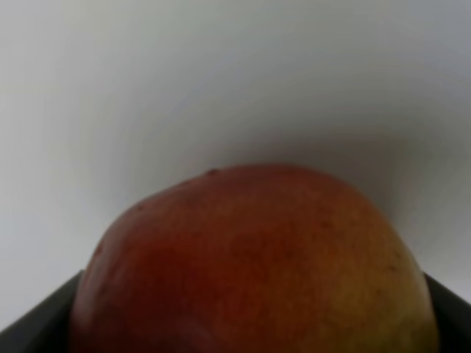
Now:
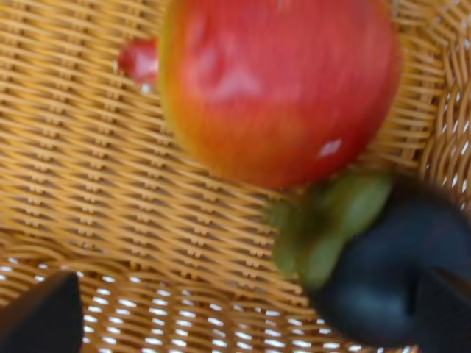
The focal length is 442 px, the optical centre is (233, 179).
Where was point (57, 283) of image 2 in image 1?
on the gripper
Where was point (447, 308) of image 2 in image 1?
on the gripper
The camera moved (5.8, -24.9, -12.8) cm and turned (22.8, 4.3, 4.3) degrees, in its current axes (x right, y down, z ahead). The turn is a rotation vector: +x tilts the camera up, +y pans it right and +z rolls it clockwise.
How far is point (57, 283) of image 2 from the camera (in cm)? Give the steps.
In image 1: it moves with the camera, so can't triangulate
Depth by eye ≈ 10.7 cm
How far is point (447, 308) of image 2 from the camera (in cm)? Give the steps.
In image 1: it moves with the camera, so can't triangulate
Depth by eye ≈ 10.2 cm
